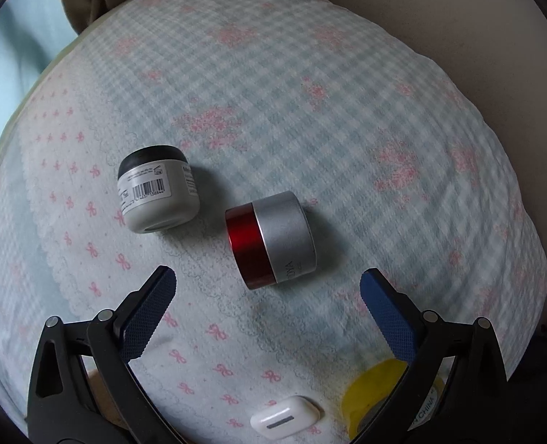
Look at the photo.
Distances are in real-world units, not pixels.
| pixel [378, 41] to pixel [412, 307] dist | 0.289 m |
| Euclidean pixel [163, 215]–pixel [304, 314] | 0.121 m |
| pixel [409, 64] depth value | 0.180 m |
